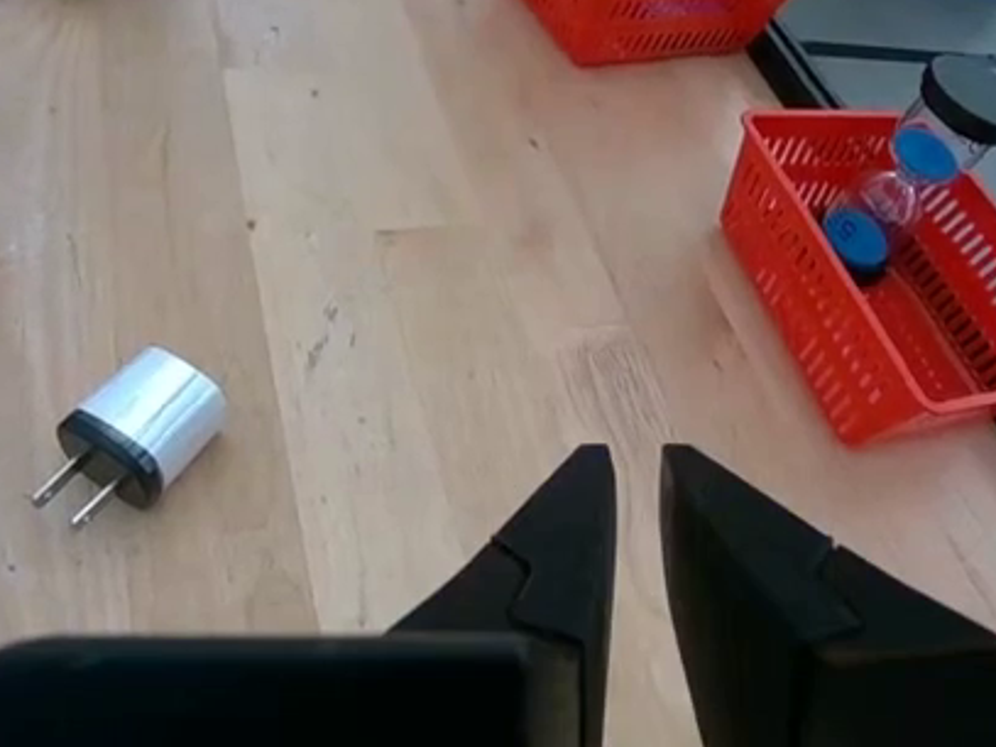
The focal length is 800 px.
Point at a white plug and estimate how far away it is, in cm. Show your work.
Location: (140, 427)
Opposite edges: (81, 402), (169, 484)
Size in pixels = sqrt((169 - 81)^2 + (484 - 402)^2) = 120 px
True size: about 3.2 cm
Distance from the camera = focal length * true size / size in pixels = 800 * 3.2 / 120 = 21.3 cm
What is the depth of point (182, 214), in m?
0.293
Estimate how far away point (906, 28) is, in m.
2.390
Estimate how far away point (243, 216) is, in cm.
30.0
